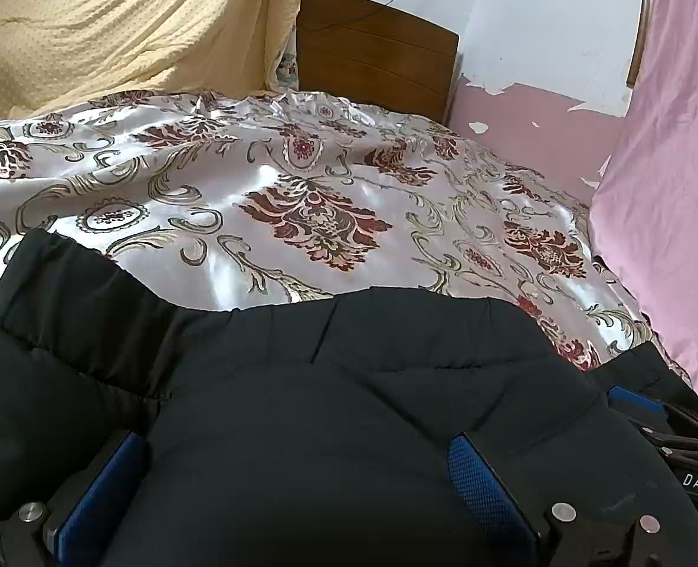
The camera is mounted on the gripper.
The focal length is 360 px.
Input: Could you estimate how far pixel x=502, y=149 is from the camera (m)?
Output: Approx. 1.228 m.
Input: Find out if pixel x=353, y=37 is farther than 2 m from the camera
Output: No.
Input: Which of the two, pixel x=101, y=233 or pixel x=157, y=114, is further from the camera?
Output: Pixel x=157, y=114.
